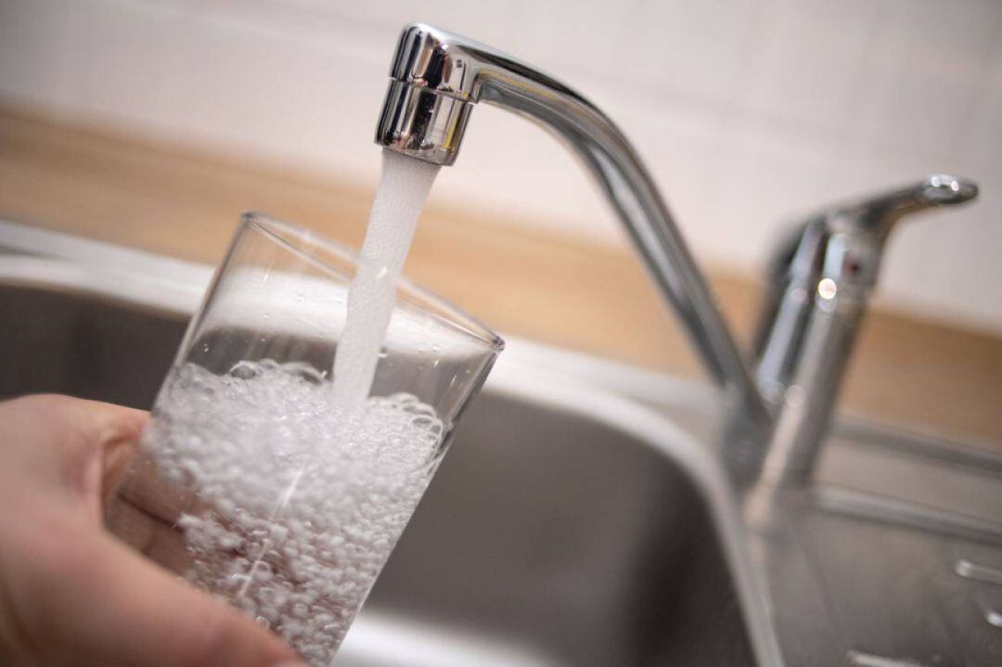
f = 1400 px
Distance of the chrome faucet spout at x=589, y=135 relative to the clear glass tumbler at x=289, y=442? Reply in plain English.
The clear glass tumbler at x=289, y=442 and the chrome faucet spout at x=589, y=135 sit about 16.8 centimeters from each other.

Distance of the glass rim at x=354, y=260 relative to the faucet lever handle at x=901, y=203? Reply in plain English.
The faucet lever handle at x=901, y=203 and the glass rim at x=354, y=260 sit about 26.5 centimeters from each other.

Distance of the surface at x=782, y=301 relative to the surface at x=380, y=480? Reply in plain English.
The surface at x=380, y=480 and the surface at x=782, y=301 sit about 30.0 centimeters from each other.

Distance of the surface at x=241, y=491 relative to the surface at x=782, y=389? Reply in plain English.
The surface at x=782, y=389 and the surface at x=241, y=491 sit about 33.3 centimeters from each other.

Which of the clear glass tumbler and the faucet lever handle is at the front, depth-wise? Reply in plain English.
Checking the clear glass tumbler against the faucet lever handle, the one with less depth is the clear glass tumbler.

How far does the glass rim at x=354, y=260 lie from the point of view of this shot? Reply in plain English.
The camera depth at the glass rim at x=354, y=260 is 41.6 centimeters.

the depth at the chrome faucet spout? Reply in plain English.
The camera sees the chrome faucet spout at a depth of 50.1 centimeters.

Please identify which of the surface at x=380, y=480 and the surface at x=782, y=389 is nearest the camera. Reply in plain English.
Weighing the surface at x=380, y=480 against the surface at x=782, y=389 for camera distance, the nearer is the surface at x=380, y=480.

